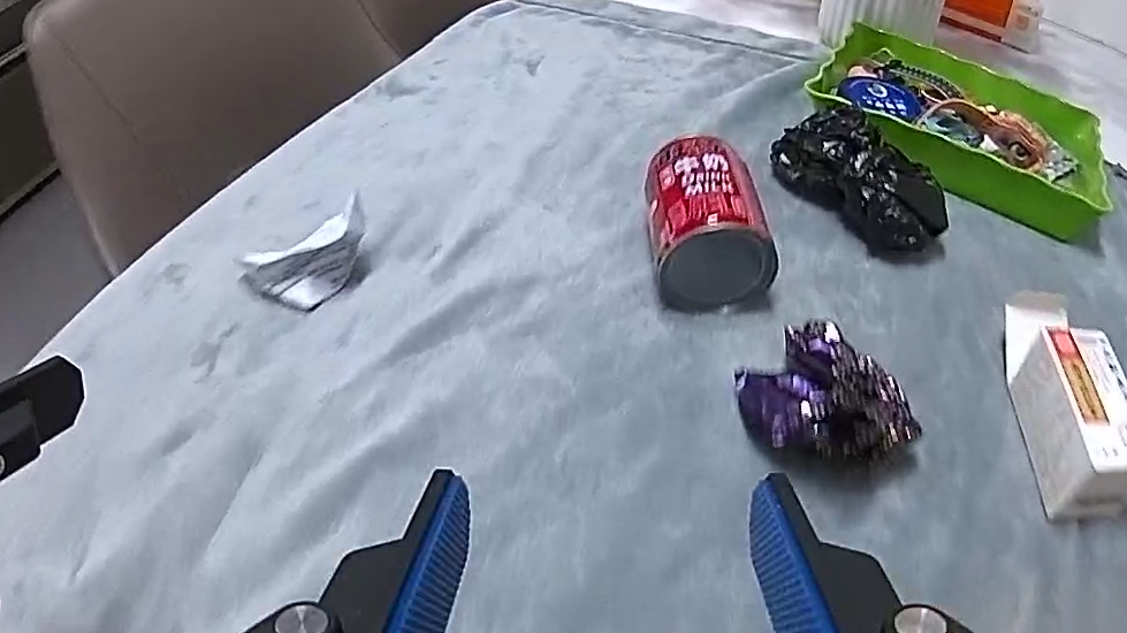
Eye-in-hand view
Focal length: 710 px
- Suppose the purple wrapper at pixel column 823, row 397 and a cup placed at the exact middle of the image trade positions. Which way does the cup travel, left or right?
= right
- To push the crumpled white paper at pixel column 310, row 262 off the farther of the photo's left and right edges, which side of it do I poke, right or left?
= left
